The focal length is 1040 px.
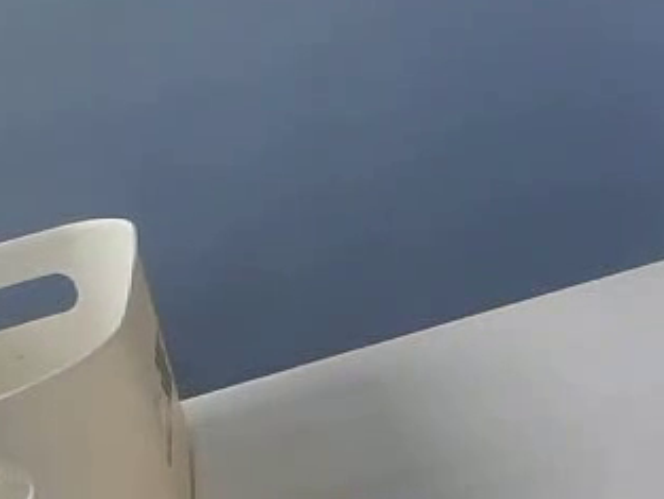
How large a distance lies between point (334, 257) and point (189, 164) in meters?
0.161

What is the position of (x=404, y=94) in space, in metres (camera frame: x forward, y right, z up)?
(0.956, 0.066, 0.140)

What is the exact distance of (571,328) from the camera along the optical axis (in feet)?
2.105

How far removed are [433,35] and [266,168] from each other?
0.631 feet

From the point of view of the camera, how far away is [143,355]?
475mm

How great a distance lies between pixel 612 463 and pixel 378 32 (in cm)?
53.8

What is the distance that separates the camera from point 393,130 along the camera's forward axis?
3.166ft

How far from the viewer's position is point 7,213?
0.948 meters

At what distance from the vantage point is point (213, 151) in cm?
95.2

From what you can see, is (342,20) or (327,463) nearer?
(327,463)

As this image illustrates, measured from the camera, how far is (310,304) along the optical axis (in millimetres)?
1006

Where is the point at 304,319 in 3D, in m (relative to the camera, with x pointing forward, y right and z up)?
(1.011, -0.027, -0.068)

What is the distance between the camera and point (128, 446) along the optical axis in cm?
44.0

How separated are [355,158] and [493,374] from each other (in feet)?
1.295

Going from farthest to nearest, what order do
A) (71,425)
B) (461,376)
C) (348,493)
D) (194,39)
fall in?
(194,39)
(461,376)
(348,493)
(71,425)

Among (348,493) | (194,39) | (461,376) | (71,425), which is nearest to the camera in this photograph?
(71,425)

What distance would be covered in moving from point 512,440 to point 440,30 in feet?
1.637

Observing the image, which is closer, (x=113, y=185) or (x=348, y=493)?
(x=348, y=493)

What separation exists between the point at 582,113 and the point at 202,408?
1.638 ft

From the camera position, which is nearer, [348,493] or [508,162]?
[348,493]

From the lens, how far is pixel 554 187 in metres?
0.998

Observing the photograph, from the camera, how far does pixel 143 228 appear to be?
966 millimetres

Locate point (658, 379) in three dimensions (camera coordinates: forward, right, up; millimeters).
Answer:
(560, 177, -70)
